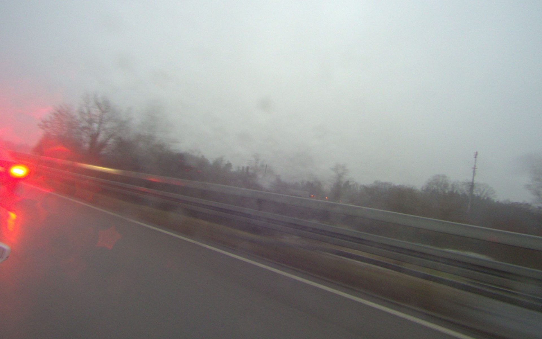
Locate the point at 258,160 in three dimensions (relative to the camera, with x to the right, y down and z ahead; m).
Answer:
(-0.52, -0.61, 10.67)

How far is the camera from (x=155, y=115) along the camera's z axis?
20062mm

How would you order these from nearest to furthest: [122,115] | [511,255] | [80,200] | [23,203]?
[511,255], [23,203], [80,200], [122,115]

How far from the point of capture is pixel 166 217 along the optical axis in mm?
8183

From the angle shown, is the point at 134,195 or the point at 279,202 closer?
the point at 279,202

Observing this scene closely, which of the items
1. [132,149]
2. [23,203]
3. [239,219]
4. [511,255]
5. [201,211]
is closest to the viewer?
[511,255]

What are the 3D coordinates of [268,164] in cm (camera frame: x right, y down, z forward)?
(-13, -44, 1024)

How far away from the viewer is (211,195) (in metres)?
11.4

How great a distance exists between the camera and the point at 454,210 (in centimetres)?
2870

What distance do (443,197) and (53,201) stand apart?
32.0m

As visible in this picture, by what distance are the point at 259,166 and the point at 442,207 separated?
26.3 m

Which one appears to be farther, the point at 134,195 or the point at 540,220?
the point at 540,220

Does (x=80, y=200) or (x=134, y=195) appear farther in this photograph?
(x=80, y=200)

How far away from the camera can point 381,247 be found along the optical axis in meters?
52.7

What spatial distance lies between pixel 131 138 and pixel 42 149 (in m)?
5.58

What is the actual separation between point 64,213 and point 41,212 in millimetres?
513

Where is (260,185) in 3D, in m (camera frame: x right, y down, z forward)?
(-0.44, 0.32, 10.60)

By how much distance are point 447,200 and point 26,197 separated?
108ft

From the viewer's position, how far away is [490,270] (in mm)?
43081

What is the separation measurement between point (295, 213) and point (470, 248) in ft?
20.3

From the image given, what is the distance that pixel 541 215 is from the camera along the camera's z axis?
35.6 metres

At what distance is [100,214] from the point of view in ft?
24.7

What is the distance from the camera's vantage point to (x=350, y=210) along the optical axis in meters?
5.13
